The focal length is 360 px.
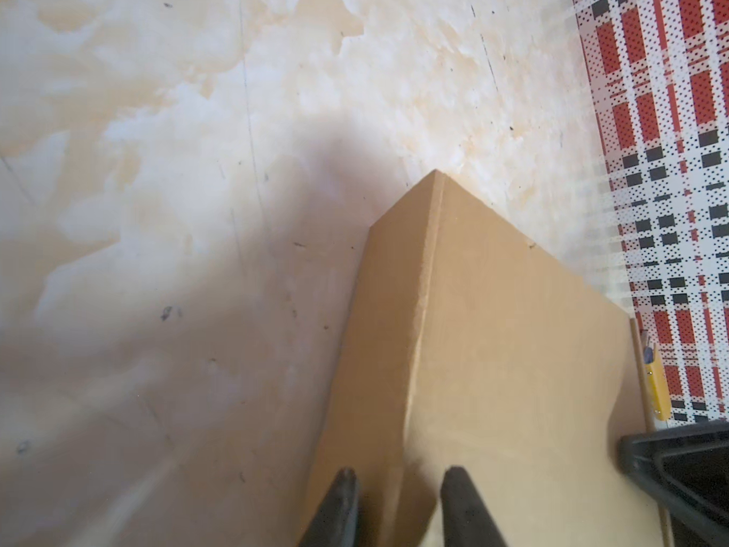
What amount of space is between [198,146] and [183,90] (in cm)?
1.7

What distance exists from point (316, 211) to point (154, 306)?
0.07 m

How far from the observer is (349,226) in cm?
16.9

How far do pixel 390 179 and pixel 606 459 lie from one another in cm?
16.2

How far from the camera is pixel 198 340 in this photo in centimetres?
12.1

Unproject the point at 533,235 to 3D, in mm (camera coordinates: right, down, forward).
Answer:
(154, -32, 313)

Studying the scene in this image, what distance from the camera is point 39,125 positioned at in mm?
103

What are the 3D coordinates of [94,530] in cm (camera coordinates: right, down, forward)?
(-6.9, 6.2, 10.0)

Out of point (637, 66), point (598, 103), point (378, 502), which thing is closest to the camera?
point (378, 502)

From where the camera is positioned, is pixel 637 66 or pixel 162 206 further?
pixel 637 66

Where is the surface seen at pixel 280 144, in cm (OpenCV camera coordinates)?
(-3.2, -4.8, 15.0)

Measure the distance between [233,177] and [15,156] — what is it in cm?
5.4

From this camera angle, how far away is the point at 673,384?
0.65 meters

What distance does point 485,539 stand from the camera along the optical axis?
0.215ft

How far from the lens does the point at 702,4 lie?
1.490 ft

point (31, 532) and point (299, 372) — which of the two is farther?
point (299, 372)

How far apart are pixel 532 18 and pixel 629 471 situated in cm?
40.2

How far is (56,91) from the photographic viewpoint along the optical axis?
10.7 cm

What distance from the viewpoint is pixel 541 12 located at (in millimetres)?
392

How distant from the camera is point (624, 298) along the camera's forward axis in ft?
1.75

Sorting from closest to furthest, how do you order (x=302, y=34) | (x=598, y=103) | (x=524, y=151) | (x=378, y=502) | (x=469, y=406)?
(x=378, y=502) < (x=469, y=406) < (x=302, y=34) < (x=524, y=151) < (x=598, y=103)

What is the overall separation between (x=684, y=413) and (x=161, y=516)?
0.91m

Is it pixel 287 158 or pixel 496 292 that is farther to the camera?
pixel 287 158
